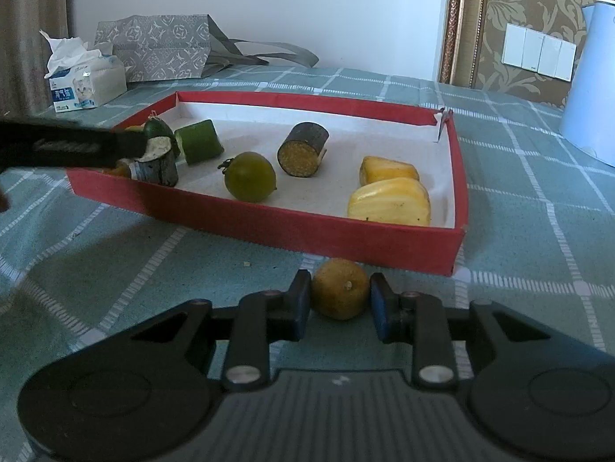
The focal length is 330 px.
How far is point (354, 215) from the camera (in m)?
0.20
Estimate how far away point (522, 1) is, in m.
0.51
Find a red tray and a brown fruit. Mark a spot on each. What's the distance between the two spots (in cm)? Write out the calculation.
Red tray: at (270, 225), depth ≈ 18.3 cm
Brown fruit: at (339, 294), depth ≈ 13.1 cm
Difference in the image plane ≈ 4.6 cm
Depth difference = 18.3 − 13.1 = 5.2 cm
Total distance = √(difference in the image plane² + depth difference²) = √(4.6² + 5.2²) = 6.9 cm
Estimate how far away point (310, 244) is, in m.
0.18
